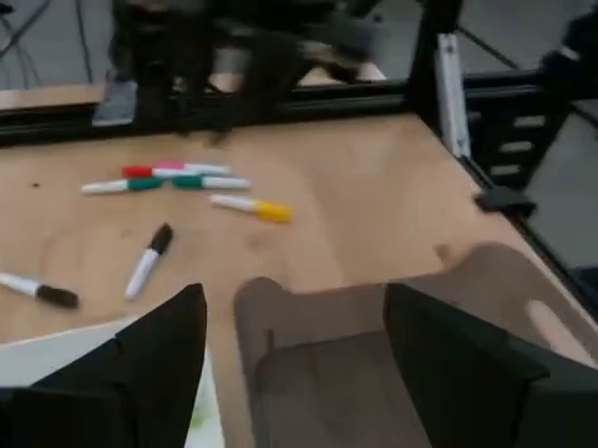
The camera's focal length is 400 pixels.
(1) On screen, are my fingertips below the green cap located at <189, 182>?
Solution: Yes.
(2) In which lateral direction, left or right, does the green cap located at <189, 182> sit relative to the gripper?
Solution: left
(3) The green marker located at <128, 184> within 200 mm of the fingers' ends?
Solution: No.
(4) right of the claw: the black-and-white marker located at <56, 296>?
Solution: No.
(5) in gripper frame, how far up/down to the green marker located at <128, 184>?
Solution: Down by 53 mm.
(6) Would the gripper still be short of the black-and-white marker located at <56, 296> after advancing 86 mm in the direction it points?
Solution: Yes.
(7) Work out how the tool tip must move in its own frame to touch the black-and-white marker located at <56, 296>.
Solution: Left by 178 mm, down by 114 mm and forward by 200 mm.
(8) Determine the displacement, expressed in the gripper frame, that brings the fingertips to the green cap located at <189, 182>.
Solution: Left by 84 mm, down by 50 mm and forward by 341 mm.
